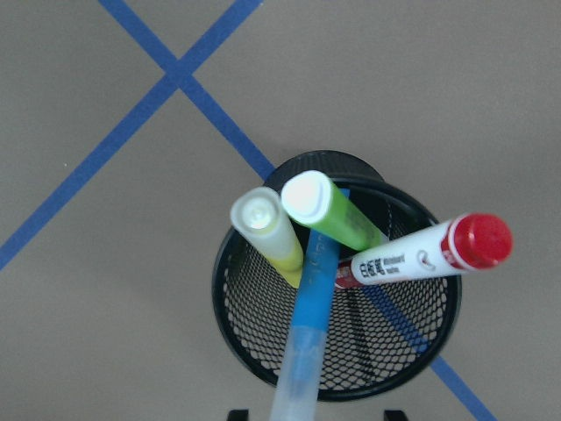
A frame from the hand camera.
distance from the red cap at (x=482, y=234) to the green pen at (x=314, y=202) is roughly 1.8 inches
The red cap at (x=482, y=234) has a width of 0.6 inches.
In this image, the depth of the green pen at (x=314, y=202) is roughly 4.6 inches.
